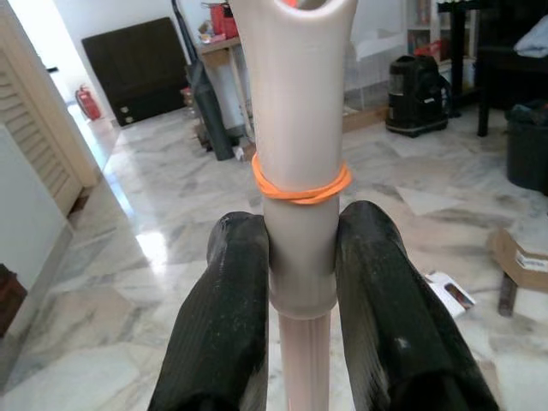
* **point (316, 275) vs point (277, 15) nearer:** Point (277, 15)
* **nearer item, point (484, 267) vs point (312, 229):** Point (312, 229)
* **Distance (point (316, 275), point (271, 15)):** 63 mm
* **point (271, 15) range from camera:** 61 mm
* **point (509, 330) camera distance:** 907 mm
